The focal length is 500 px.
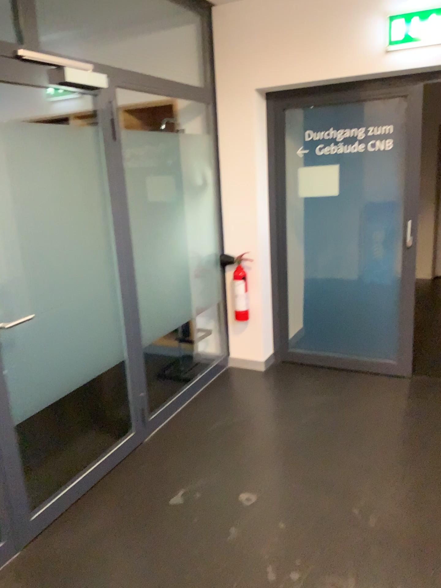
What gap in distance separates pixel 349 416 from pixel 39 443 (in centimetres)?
189

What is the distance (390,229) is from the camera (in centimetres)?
341

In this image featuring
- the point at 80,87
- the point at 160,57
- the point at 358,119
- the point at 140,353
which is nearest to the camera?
the point at 80,87

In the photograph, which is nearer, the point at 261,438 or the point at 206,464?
the point at 206,464

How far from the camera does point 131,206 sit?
2.70 meters

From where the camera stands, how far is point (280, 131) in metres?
3.96

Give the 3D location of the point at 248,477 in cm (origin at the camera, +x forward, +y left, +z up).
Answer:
(252, -15, -97)

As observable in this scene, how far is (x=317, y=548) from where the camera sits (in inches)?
79.3

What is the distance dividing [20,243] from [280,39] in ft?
7.22

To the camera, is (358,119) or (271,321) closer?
(358,119)

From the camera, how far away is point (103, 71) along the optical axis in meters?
2.43

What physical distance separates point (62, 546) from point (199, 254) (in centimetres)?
224

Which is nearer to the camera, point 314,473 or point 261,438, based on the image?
point 314,473

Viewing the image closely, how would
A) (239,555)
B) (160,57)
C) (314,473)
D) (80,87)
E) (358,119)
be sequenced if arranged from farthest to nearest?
1. (160,57)
2. (358,119)
3. (314,473)
4. (80,87)
5. (239,555)

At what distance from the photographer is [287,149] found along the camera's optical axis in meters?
4.00

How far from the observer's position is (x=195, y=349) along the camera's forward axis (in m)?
4.09

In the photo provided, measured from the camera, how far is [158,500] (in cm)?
238

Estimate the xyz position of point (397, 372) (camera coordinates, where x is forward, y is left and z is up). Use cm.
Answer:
(353, -127, -60)

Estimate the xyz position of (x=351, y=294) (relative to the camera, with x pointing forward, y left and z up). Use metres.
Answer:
(3.68, -0.98, -0.05)

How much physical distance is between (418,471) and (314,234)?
5.85 feet

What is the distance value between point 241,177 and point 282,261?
0.74m

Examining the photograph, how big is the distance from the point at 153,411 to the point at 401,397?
1.62 meters

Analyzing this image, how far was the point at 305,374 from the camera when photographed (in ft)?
12.3
